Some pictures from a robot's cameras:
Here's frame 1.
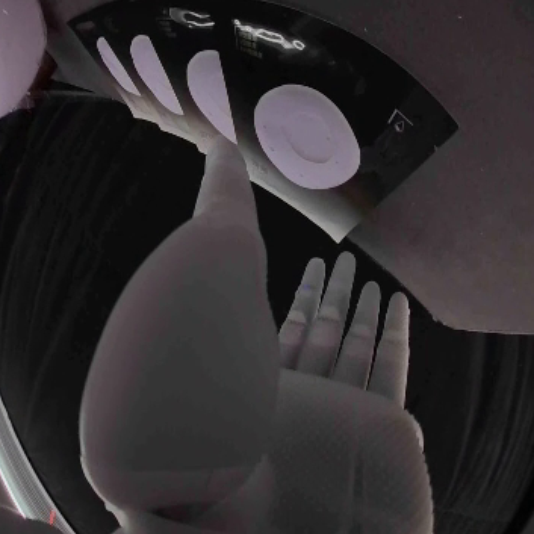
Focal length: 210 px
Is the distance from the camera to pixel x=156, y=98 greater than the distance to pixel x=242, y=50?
yes
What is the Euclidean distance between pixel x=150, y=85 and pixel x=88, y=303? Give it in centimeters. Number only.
70.4
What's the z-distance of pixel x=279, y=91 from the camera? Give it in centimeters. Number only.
11.5
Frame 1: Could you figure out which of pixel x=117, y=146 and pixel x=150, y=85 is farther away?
pixel x=117, y=146
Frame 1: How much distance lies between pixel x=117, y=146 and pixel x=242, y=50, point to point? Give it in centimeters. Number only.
75.7
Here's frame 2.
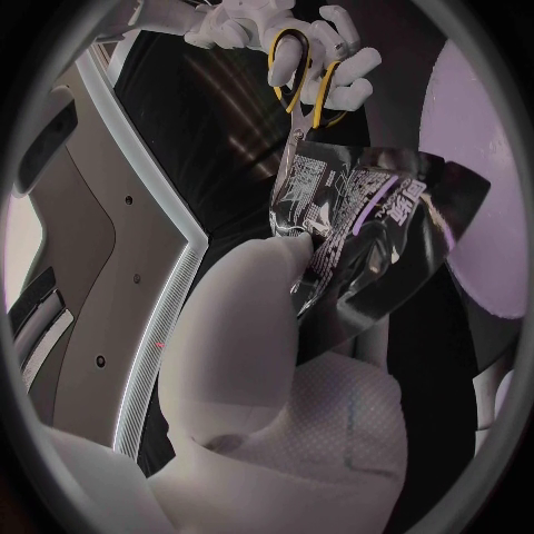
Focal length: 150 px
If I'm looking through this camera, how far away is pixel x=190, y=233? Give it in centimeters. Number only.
149.1
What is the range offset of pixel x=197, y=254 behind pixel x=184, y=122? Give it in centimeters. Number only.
65.2
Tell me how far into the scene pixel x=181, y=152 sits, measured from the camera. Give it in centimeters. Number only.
108.1
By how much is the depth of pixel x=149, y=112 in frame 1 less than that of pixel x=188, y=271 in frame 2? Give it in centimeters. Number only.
121.5
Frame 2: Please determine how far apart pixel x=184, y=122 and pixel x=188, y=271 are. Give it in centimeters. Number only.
113.8
